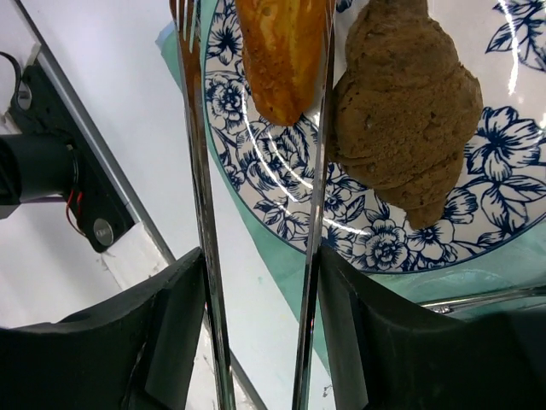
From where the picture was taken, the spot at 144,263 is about 34.4 cm away.
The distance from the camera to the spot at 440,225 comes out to 18.8 cm.
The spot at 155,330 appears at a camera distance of 8.1 cm.
